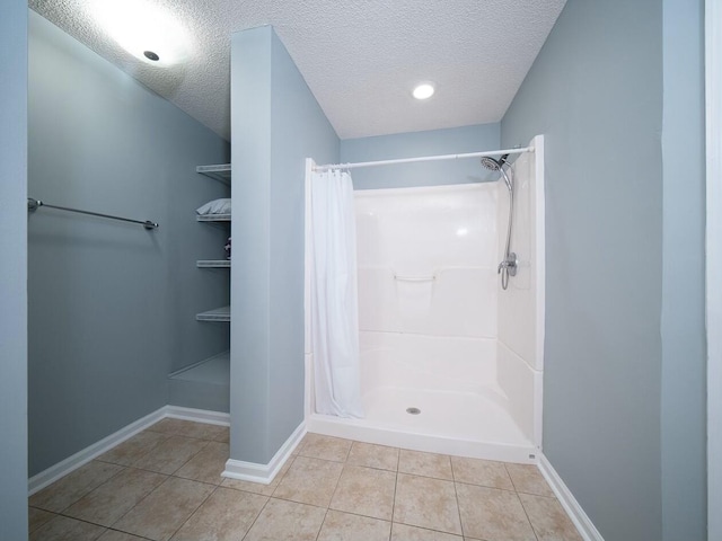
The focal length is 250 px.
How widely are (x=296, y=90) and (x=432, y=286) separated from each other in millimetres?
1710

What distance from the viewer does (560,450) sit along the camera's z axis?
1.14m

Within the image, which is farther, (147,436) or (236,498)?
(147,436)

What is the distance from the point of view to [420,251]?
2.18 metres

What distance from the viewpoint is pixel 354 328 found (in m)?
1.68

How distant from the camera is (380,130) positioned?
2.18m

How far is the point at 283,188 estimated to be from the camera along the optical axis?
1.33m

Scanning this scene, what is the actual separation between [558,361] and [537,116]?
4.31ft

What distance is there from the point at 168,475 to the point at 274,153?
1.69 metres

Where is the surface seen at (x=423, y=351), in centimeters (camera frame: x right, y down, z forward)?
(54, 70, 214)

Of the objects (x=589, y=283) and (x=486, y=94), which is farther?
(x=486, y=94)

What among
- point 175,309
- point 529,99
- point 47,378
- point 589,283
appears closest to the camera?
point 589,283

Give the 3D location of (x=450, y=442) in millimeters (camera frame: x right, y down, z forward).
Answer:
(499, 957, 1384)

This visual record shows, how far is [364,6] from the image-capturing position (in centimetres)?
111

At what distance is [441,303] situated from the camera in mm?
2135

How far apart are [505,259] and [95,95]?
2.68 meters

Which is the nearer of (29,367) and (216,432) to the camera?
(29,367)

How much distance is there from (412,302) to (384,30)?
179 centimetres

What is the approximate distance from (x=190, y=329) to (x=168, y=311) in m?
0.24

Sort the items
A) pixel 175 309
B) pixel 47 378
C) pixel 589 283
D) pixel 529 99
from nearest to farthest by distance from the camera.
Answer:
pixel 589 283 → pixel 47 378 → pixel 529 99 → pixel 175 309

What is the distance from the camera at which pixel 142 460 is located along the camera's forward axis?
134cm

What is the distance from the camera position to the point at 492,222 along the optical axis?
2.04m

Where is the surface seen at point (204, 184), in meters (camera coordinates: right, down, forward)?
(-1.32, -0.73, 2.10)
